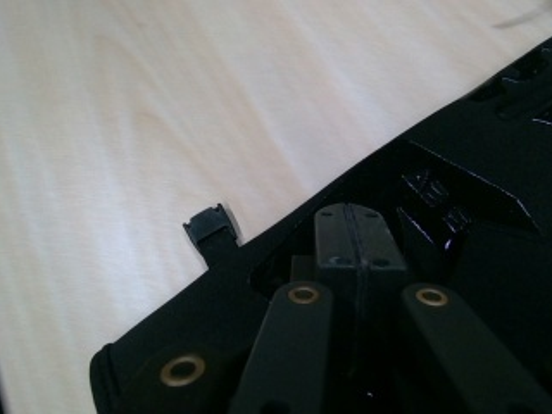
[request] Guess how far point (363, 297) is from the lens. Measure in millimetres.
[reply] approx. 73 mm
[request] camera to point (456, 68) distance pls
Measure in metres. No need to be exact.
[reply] approx. 0.13 m
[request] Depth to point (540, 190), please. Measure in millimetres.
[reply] approx. 93 mm
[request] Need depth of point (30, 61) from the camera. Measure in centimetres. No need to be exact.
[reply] approx. 16 cm
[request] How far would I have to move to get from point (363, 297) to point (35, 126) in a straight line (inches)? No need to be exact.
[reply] approx. 6 in
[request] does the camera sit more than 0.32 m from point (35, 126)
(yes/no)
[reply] no
